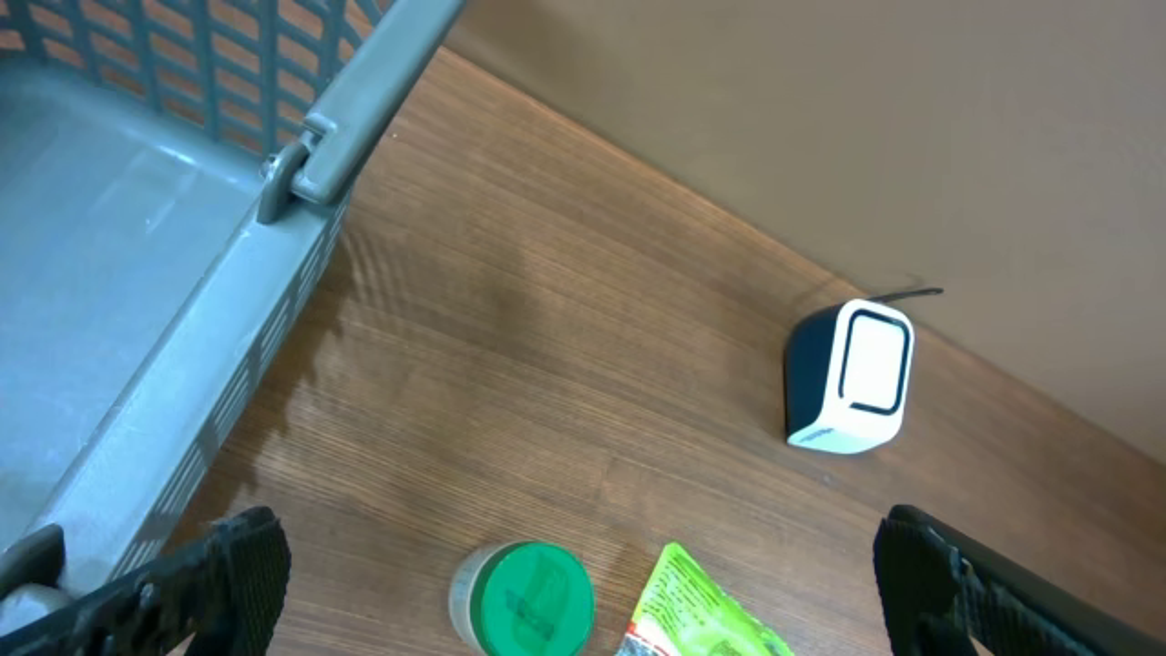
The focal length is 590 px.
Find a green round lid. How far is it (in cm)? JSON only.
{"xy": [532, 600], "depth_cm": 32.0}
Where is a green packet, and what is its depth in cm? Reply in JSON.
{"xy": [689, 620], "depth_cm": 41.4}
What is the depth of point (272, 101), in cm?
33.6
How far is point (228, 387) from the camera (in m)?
0.129
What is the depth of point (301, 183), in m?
0.141
